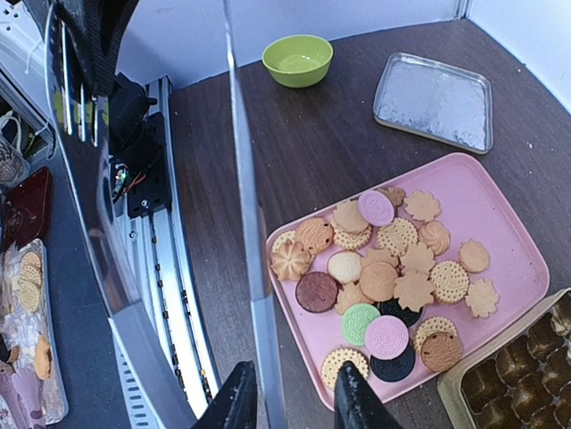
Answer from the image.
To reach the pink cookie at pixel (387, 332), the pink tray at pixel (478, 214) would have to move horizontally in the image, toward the left.
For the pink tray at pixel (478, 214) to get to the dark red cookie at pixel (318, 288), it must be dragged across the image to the left.
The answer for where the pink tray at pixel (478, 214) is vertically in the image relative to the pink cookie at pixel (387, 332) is up.
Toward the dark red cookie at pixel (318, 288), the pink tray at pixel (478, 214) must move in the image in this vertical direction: down.
